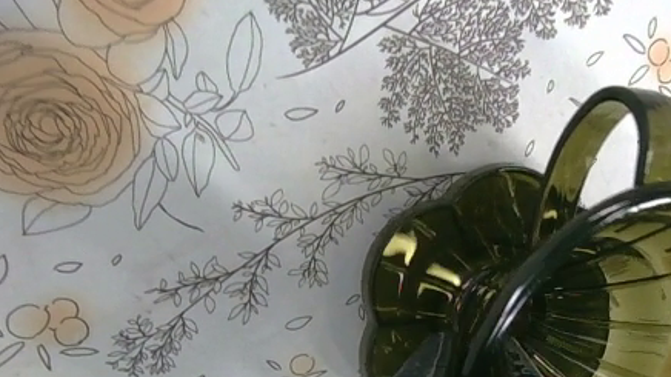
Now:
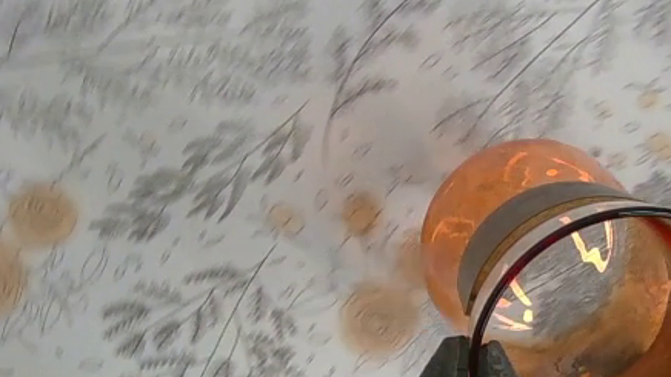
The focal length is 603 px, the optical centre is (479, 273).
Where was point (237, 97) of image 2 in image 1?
out of view
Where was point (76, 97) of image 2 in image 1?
out of view
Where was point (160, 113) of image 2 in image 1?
out of view
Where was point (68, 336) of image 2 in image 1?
out of view
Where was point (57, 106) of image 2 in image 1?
out of view
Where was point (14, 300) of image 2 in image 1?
out of view
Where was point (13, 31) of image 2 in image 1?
out of view
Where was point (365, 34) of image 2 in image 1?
out of view
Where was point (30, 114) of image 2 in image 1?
out of view
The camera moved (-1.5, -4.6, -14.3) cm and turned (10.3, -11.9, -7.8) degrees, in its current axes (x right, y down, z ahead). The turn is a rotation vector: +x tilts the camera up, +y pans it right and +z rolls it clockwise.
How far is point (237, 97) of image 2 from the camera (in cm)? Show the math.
Match in image 1: out of view, so can't triangulate
Depth ≈ 28.1 cm
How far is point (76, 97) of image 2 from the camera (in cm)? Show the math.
Match in image 1: out of view, so can't triangulate
Depth ≈ 26.7 cm
